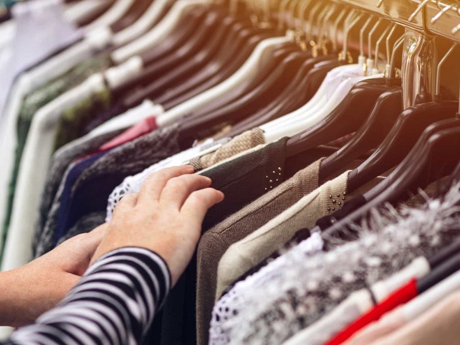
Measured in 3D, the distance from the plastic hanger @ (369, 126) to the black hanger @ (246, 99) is 227 mm.
